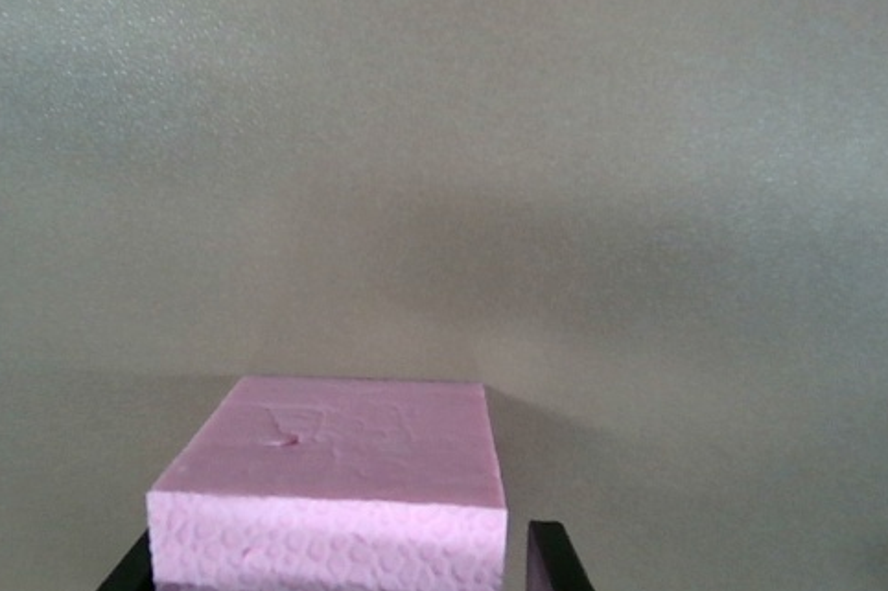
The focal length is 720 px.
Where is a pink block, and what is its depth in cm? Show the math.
Location: (328, 520)
Endpoints: (153, 556), (502, 556)
Span in pixels = 502 - 153 = 349 px
True span: about 5.7 cm
Distance from the camera = focal length * true span / span in pixels = 720 * 5.7 / 349 = 11.8 cm
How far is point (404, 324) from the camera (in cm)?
17.5
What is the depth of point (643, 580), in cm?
18.8
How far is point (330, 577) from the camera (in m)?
0.117
